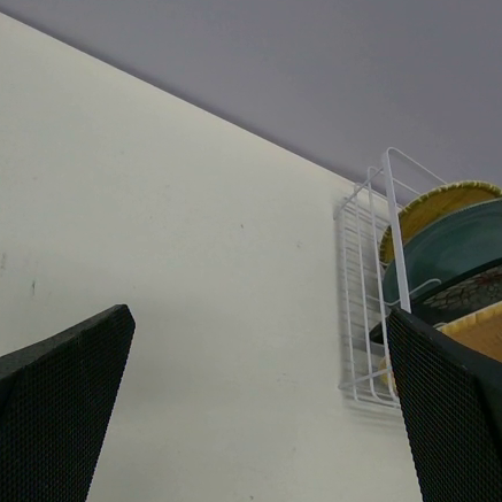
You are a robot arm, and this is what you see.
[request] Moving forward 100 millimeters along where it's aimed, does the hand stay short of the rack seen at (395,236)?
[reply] yep
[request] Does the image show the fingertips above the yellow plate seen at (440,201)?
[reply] Nope.
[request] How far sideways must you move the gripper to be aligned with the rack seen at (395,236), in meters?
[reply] 0.132 meters to the right, approximately.
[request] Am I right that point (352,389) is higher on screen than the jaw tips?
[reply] Nope.
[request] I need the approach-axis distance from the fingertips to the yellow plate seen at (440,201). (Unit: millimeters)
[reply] It's 320 millimeters.
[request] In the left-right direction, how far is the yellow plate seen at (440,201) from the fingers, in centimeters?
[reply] It's 20.0 centimeters to the right.
